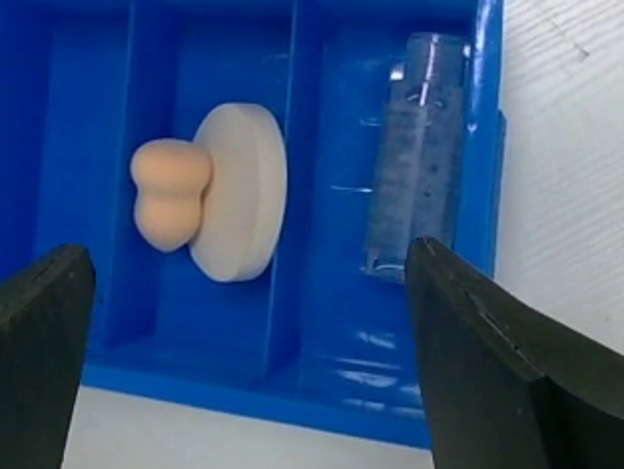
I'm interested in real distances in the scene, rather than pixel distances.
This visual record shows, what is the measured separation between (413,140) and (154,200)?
127 millimetres

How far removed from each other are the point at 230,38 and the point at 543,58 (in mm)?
162

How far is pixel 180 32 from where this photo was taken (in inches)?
16.59

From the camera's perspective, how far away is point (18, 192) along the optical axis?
1.422ft

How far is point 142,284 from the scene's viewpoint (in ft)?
1.351

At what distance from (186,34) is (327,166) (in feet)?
0.353

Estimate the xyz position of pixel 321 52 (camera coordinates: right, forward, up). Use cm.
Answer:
(0.5, 40.2, 9.4)

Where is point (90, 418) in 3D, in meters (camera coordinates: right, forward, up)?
(-0.126, 0.453, -0.103)

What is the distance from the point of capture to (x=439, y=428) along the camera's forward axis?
0.409ft

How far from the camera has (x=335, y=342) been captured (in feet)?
1.353

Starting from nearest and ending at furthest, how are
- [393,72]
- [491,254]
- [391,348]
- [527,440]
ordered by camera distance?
1. [527,440]
2. [491,254]
3. [393,72]
4. [391,348]

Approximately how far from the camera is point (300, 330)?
413mm

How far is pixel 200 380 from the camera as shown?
353 millimetres

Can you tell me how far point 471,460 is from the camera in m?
0.105

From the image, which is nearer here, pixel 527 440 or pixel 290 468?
pixel 527 440

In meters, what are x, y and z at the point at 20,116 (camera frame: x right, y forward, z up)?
(-0.162, 0.427, 0.065)

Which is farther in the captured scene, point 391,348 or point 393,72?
point 391,348

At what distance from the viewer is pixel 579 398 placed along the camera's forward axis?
7.7 centimetres

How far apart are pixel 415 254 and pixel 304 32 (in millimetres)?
245

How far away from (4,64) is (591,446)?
0.404 meters

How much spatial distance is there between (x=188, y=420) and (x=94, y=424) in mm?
58

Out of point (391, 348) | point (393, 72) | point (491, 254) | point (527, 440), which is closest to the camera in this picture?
point (527, 440)

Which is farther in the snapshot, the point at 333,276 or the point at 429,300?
the point at 333,276
